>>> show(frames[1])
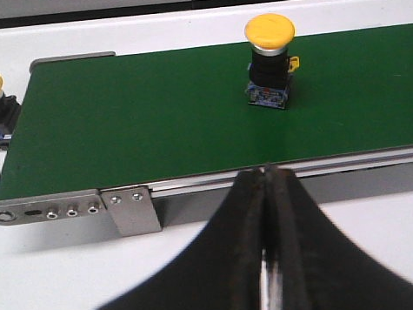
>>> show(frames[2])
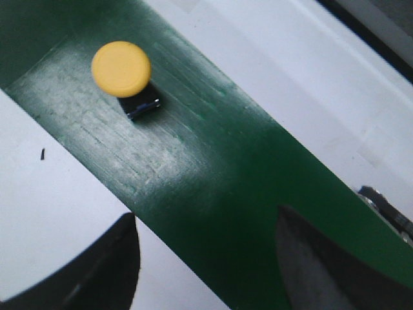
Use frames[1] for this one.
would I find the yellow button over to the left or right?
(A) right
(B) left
A
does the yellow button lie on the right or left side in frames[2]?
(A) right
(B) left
B
